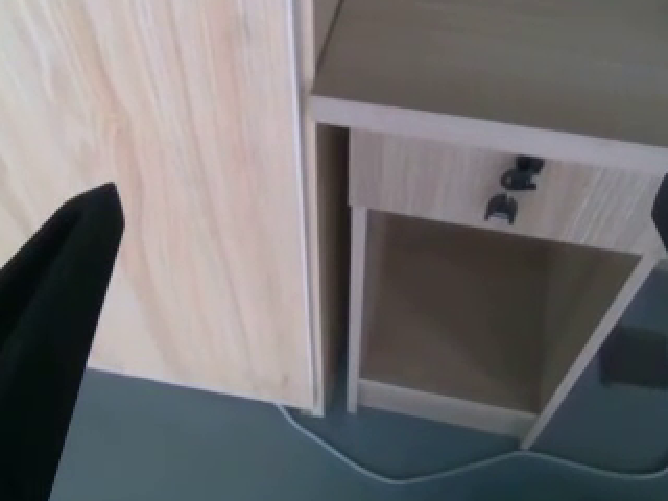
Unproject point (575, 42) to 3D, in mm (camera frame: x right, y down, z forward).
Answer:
(203, -175, 566)

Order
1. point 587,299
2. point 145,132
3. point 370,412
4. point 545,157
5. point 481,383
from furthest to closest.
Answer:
point 370,412
point 481,383
point 587,299
point 145,132
point 545,157

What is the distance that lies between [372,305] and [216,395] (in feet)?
1.18

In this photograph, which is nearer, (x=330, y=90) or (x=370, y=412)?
(x=330, y=90)

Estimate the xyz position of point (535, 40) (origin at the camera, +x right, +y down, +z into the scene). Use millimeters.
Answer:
(170, -177, 567)

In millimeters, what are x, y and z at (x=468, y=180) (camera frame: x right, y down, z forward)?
(115, -60, 580)

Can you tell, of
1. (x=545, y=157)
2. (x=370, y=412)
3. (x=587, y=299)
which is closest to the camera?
(x=545, y=157)

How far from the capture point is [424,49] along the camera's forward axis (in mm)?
558

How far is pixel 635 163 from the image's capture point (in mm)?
513

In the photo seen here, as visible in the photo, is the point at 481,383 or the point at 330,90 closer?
the point at 330,90

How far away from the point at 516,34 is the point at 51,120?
41.9 cm

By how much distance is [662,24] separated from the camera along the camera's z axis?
1.905 ft

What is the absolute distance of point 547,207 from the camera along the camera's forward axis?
590mm

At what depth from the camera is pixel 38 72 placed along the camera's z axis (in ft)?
1.82

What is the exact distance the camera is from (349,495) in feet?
3.47

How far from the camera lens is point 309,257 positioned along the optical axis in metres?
0.70

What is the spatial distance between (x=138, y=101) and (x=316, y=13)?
17.2 centimetres

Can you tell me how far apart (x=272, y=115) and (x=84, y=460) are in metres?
0.78

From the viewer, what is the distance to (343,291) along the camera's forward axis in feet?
2.97

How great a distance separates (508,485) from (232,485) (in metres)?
0.43

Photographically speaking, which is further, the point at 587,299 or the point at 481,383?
the point at 481,383

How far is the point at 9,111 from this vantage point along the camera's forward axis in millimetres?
602

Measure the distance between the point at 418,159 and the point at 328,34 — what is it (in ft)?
0.43
